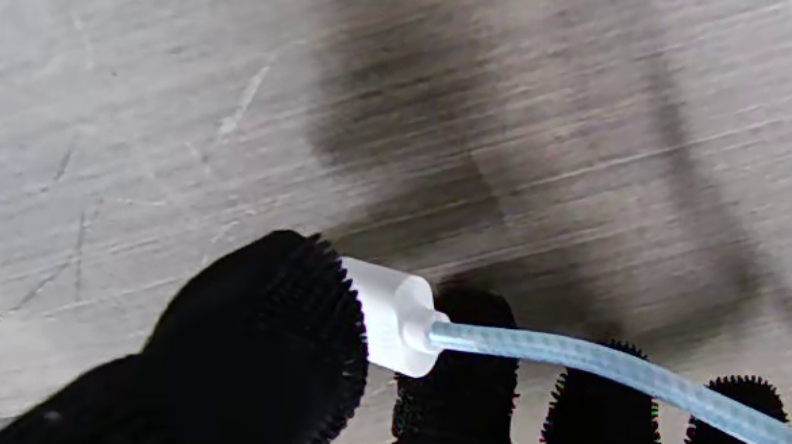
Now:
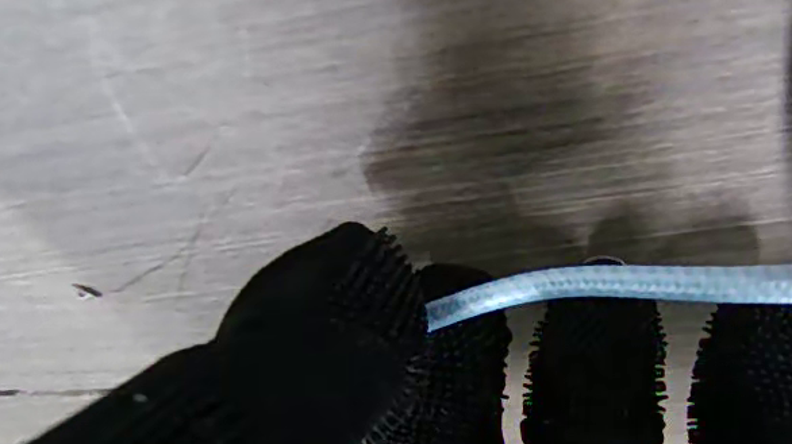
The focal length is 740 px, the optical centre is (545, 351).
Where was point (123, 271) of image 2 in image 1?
[17, 288]
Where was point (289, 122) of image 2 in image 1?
[146, 110]
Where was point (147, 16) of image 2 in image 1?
out of view
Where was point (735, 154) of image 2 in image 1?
[593, 91]
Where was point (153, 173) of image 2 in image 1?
[23, 181]
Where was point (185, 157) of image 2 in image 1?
[52, 159]
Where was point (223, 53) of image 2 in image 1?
[64, 47]
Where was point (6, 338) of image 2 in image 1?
out of view
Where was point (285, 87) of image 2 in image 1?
[134, 74]
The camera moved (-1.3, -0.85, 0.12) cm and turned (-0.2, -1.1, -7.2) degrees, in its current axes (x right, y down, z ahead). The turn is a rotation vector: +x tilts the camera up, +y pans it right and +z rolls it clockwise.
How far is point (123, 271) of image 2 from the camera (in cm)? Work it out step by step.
Match in image 1: (17, 288)
Lens distortion: small
Corrected for the turn = (17, 288) rotated by (0.2, 1.1, 7.2) degrees = (50, 222)
Shift in x = 50 - 123 = -73 px
Pixels from centre = 50 - 545 = -495 px
Depth = (focal length * move right - pixels from centre * move ahead) / shift = (740 * (-1.3) - (-495) * 0.12) / (-73) = (-962 - (-59.4)) / (-73) = -902.6 / (-73) = 12.4 cm
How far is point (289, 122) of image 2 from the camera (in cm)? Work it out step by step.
Match in image 1: (146, 110)
Lens distortion: small
Corrected for the turn = (146, 110) rotated by (0.2, 1.1, 7.2) degrees = (197, 63)
Shift in x = 197 - 289 = -92 px
Pixels from centre = 197 - 545 = -348 px
Depth = (focal length * move right - pixels from centre * move ahead) / shift = (740 * (-1.3) - (-348) * 0.12) / (-92) = (-962 - (-41.76)) / (-92) = -920.24 / (-92) = 10.0 cm
